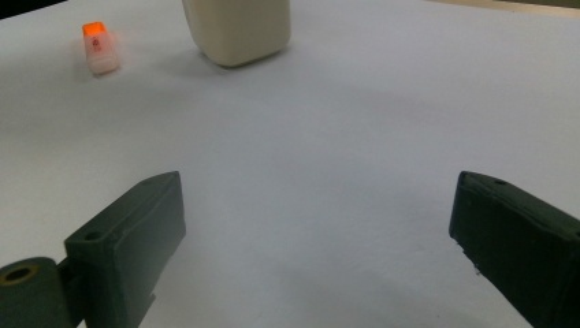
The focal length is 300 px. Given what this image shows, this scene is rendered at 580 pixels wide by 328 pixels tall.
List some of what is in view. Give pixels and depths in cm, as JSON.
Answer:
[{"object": "cup", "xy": [237, 32], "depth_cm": 24.0}]

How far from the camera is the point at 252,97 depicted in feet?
0.758

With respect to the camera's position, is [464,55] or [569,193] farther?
[464,55]

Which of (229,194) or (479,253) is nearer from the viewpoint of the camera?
(479,253)

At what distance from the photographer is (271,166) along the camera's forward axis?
17.7 centimetres

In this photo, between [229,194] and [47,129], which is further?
[47,129]

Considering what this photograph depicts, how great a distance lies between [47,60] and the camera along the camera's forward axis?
0.309 meters

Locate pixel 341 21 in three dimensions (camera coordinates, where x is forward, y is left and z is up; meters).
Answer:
(0.326, -0.057, 0.157)

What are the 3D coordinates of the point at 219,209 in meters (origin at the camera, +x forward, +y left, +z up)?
(0.158, 0.037, -0.025)

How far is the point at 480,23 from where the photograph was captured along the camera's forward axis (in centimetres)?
29.8

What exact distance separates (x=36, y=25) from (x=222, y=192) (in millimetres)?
424

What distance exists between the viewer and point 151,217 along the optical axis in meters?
0.071

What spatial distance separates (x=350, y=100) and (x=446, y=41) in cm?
13.5

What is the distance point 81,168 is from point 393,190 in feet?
0.624

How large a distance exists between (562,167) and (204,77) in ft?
0.840

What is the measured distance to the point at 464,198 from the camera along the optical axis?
8.4cm

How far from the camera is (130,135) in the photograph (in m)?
0.208

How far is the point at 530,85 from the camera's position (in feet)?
0.708
